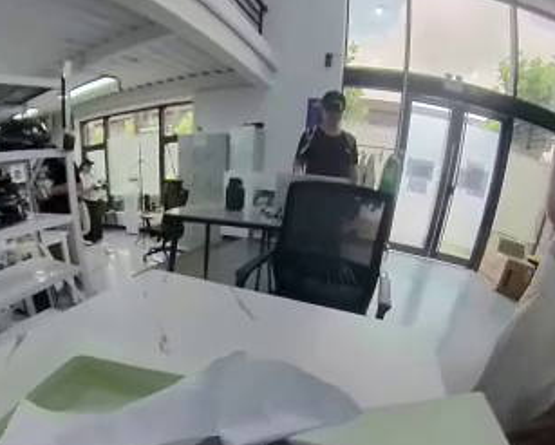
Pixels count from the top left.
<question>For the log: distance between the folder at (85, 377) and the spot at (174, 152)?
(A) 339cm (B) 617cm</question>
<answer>B</answer>
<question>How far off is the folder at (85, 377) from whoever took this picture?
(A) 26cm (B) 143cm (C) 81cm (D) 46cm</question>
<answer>A</answer>
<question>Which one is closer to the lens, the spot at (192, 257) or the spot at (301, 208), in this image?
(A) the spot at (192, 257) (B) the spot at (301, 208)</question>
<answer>B</answer>
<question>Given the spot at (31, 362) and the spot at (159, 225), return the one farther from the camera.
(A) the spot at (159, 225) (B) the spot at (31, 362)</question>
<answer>A</answer>
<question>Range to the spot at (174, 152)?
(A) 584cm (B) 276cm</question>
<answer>A</answer>
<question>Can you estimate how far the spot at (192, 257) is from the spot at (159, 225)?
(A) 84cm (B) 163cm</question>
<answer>A</answer>
